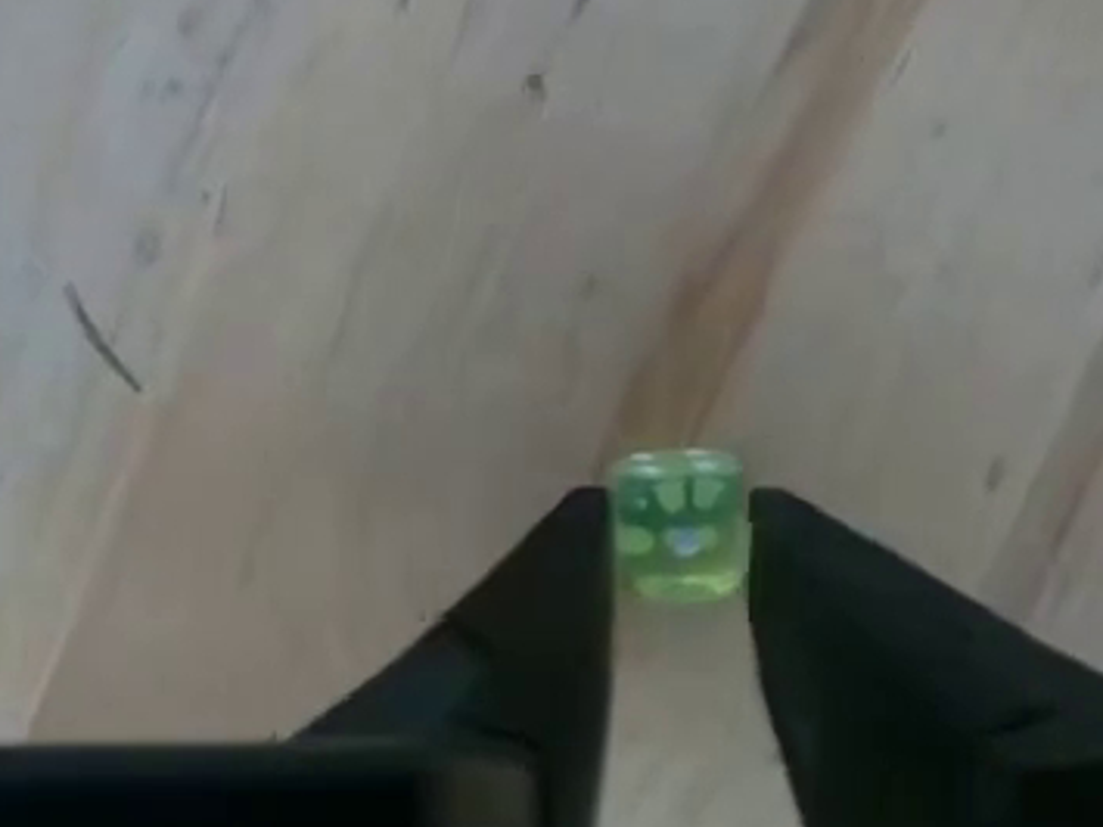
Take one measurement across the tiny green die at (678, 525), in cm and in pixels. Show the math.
Actual size: about 1.6 cm
Edges: (678, 449), (678, 601)
Apparent size = 601 - 449 = 152 px
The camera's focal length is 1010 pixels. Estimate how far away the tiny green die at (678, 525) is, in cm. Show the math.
Distance from the camera = focal length * actual size / apparent size = 1010 * 1.6 / 152 = 10.6 cm
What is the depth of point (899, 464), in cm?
11.5
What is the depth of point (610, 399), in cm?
11.2
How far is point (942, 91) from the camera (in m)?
0.111
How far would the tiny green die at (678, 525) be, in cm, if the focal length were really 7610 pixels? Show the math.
Distance from the camera = focal length * actual size / apparent size = 7610 * 1.6 / 152 = 80.1 cm
